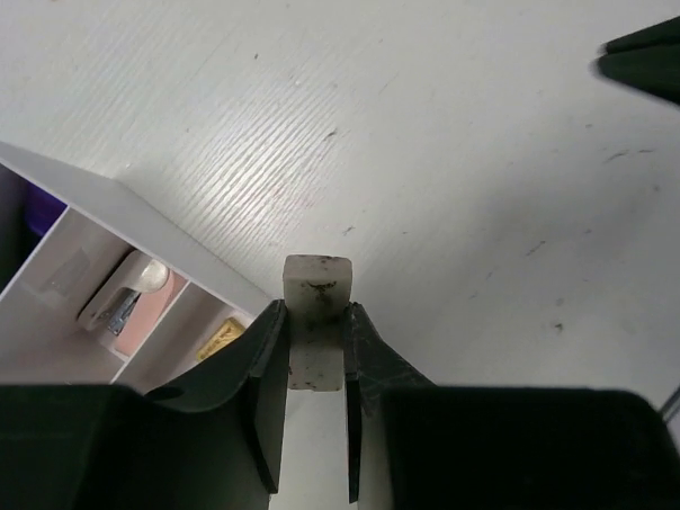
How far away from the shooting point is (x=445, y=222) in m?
0.290

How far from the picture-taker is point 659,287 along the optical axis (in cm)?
30.1

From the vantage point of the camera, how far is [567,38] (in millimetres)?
289

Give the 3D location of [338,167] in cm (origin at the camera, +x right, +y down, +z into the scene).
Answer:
(-0.1, -5.6, 28.4)

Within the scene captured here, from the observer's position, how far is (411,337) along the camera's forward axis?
29.3 centimetres

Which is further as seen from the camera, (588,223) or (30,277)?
(588,223)

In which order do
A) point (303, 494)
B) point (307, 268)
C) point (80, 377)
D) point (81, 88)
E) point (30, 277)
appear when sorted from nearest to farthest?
1. point (307, 268)
2. point (30, 277)
3. point (80, 377)
4. point (81, 88)
5. point (303, 494)

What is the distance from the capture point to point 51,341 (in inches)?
9.52

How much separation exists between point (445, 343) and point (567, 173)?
0.139 metres

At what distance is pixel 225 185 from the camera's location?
28.1cm

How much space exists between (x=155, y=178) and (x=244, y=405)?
0.766 ft

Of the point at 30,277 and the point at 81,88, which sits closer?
the point at 30,277

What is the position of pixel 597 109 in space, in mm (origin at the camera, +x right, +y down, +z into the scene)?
(170, -96, 293)

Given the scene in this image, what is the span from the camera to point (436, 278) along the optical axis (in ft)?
0.957

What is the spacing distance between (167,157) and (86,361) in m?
0.133

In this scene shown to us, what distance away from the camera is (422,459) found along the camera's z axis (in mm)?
38

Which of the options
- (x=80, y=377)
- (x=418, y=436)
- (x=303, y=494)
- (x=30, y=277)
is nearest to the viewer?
(x=418, y=436)

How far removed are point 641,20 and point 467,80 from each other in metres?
0.122

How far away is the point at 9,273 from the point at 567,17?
1.229 feet

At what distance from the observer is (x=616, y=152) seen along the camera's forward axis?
295 mm

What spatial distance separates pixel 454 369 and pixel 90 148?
275mm

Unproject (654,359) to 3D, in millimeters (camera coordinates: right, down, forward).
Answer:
(218, 72, 304)

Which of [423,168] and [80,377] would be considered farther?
[423,168]
